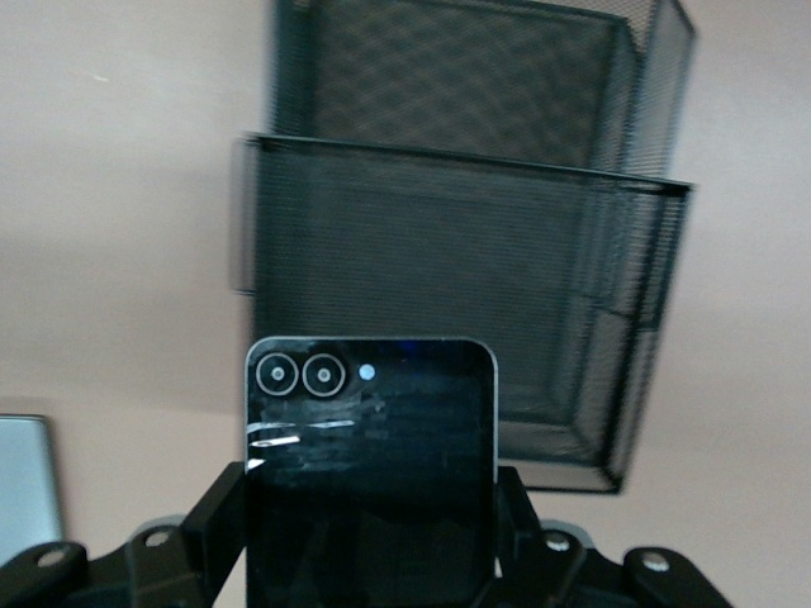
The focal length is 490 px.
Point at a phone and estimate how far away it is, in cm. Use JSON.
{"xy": [370, 433], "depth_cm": 14.4}
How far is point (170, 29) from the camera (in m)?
0.38
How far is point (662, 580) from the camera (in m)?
0.10
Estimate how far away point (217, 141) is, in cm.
40.1
